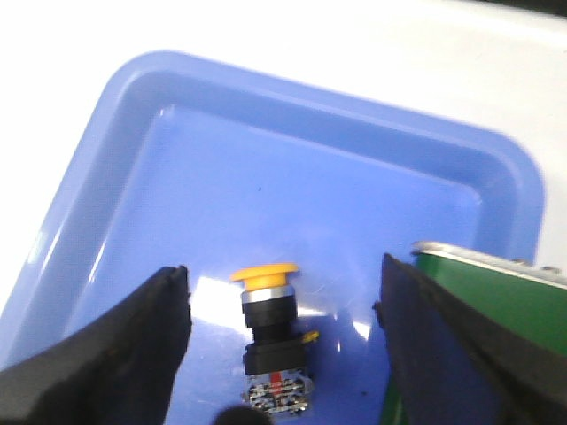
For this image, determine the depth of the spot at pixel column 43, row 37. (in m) 0.314
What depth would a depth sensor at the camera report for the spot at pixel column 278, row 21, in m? 0.302
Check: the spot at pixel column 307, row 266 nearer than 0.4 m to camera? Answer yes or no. Yes
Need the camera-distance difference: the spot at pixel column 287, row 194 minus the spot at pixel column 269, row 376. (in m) 0.050
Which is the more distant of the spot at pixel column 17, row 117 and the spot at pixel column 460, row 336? spot at pixel column 17, row 117
